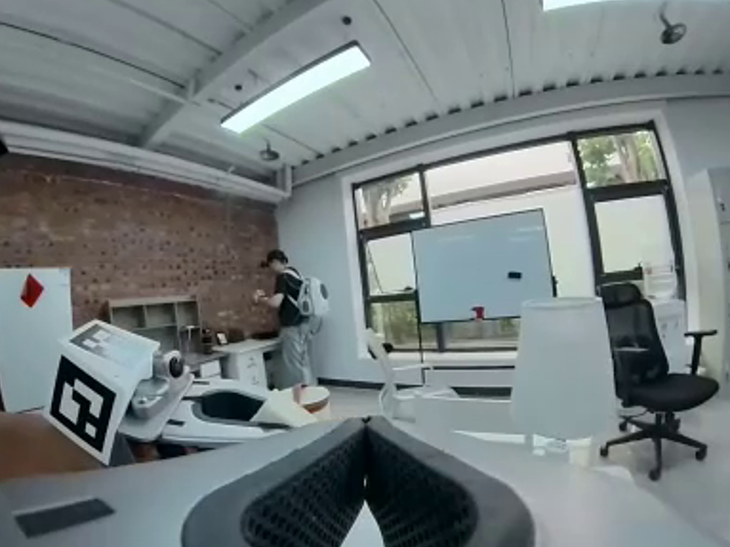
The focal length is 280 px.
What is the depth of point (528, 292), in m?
2.234
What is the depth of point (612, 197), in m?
2.344
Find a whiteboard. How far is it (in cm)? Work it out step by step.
Pixel: (490, 262)
Opposite edges: (417, 276), (549, 260)
Span in the image = √((549 − 417)² + (276 − 260)²) = 133 px
Real span ≈ 118.4 cm
Distance from the camera = focal length × real span ÷ span in the image = 280 × 118.4 ÷ 133 = 249.3 cm
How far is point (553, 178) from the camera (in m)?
2.645
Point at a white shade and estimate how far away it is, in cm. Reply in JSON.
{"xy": [563, 397], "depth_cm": 32.2}
